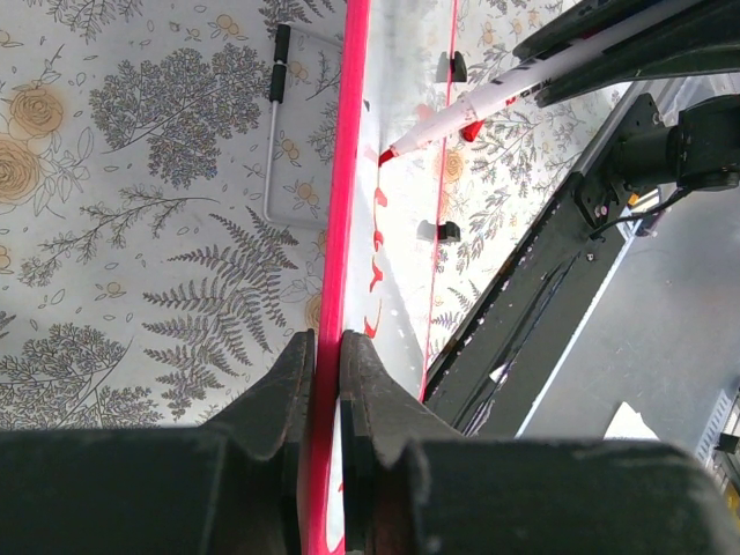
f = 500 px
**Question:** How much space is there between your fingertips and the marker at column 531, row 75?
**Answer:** 10.3 centimetres.

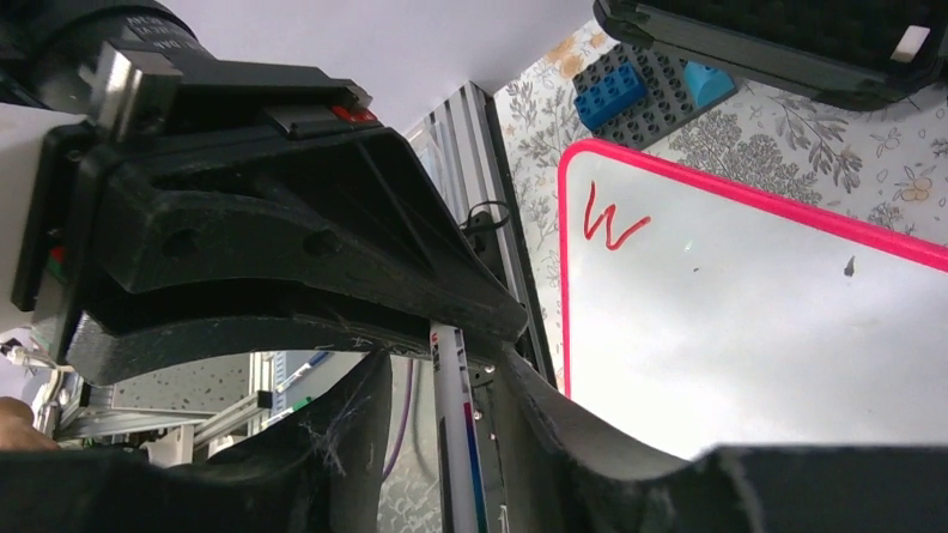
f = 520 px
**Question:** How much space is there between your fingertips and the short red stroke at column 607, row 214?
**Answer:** 15.0 centimetres.

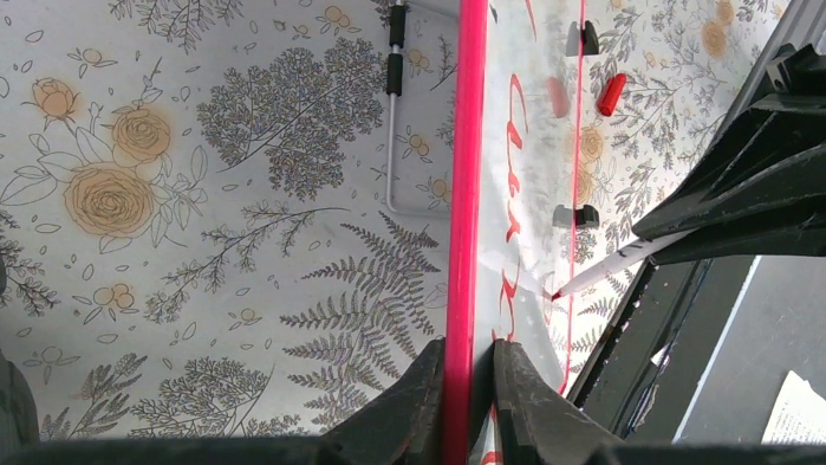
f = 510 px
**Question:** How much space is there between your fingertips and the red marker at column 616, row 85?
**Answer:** 38.2 centimetres.

